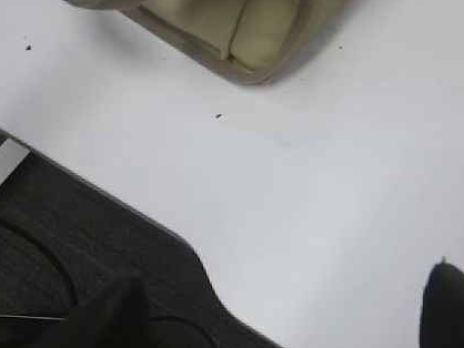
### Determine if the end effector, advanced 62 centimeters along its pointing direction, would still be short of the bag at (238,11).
No

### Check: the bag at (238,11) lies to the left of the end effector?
Yes

